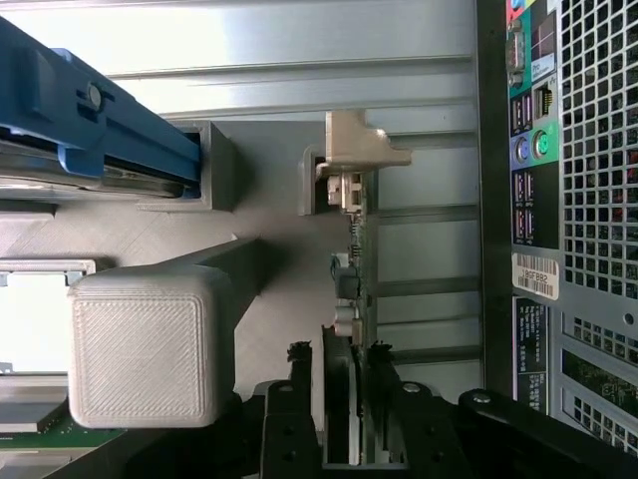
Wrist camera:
| viewer distance to the blue rail near (99,120) | 8.5 cm |
| point (29,459) distance from the blue rail near (99,120) | 22.2 cm |
| point (47,276) camera depth | 19.4 cm |
| point (382,257) camera range | 21.7 cm |
